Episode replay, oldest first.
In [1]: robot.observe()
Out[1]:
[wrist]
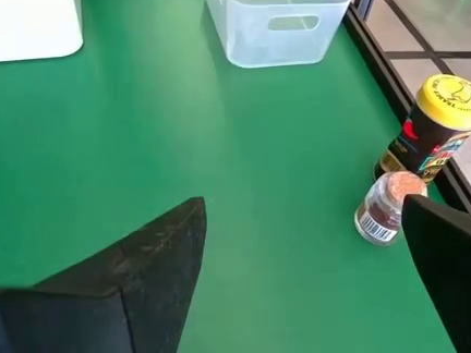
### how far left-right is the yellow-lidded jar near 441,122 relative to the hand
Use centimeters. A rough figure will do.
right by 11 cm

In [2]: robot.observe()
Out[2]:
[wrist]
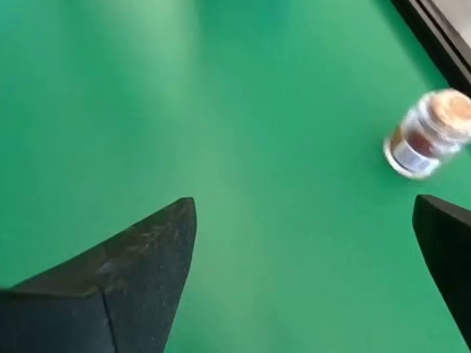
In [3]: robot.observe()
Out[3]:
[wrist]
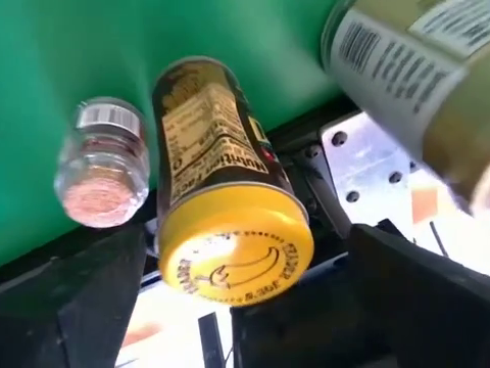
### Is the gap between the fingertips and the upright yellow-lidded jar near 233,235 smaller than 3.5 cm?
yes

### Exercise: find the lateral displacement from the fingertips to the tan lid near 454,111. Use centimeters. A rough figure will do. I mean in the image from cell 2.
right by 10 cm

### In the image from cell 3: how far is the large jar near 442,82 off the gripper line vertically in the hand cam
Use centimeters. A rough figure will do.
up by 5 cm

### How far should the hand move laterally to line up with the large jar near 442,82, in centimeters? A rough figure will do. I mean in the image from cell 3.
right by 6 cm

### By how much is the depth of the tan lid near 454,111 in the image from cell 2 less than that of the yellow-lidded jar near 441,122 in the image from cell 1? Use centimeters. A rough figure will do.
4 cm

